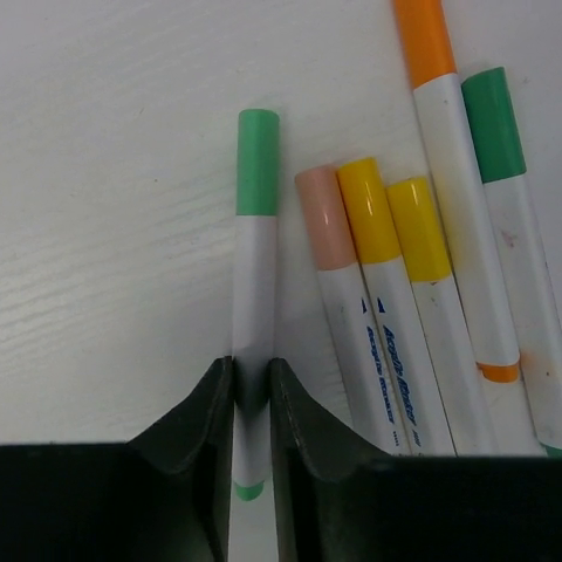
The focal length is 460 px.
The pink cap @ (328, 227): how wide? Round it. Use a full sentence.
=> A gripper closing on the pink cap @ (328, 227) needs an opening of about 0.01 m.
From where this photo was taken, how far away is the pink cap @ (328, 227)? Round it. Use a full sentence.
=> The distance from the camera to the pink cap @ (328, 227) is 0.13 m.
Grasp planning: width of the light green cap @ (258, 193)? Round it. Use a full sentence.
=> The real width of the light green cap @ (258, 193) is roughly 0.01 m.
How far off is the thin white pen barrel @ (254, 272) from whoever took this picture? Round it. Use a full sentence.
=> Measured from the camera, the thin white pen barrel @ (254, 272) is 0.13 m away.
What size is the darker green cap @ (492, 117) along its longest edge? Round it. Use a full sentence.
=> The physical length of the darker green cap @ (492, 117) comes to roughly 0.03 m.
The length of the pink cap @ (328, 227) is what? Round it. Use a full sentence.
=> A ruler laid along the pink cap @ (328, 227) would read about 0.03 m.
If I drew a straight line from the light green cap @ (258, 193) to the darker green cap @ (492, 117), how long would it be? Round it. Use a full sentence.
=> The estimated distance from the darker green cap @ (492, 117) to the light green cap @ (258, 193) is 0.07 m.
